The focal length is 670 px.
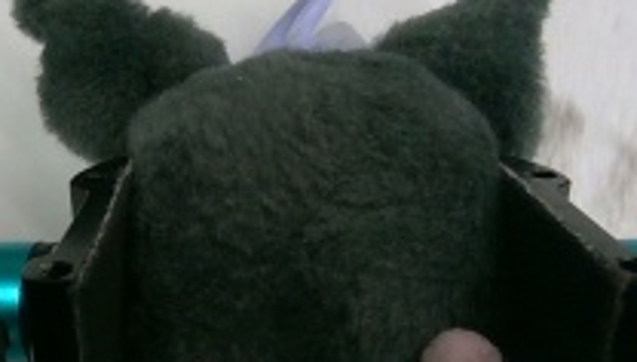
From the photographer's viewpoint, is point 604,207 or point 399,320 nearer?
point 399,320

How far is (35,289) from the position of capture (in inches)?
2.60

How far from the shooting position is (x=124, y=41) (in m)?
0.090

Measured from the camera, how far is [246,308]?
80 mm

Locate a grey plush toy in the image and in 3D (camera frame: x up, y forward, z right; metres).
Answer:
[313, 194], at (-0.002, 0.080, -0.001)

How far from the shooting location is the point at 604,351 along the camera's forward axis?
0.241ft

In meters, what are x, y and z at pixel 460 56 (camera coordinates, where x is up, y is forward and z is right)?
(0.017, 0.095, 0.019)

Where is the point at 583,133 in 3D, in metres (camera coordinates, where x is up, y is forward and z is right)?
(0.012, 0.169, 0.063)

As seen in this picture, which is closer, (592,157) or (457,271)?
(457,271)

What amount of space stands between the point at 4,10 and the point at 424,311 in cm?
13.8

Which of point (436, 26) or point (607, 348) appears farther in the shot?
point (436, 26)

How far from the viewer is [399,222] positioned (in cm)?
8.2

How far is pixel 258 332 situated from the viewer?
0.261 feet

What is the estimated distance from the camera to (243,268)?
80 mm

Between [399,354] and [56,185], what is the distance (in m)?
0.098

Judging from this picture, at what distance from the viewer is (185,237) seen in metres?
0.081
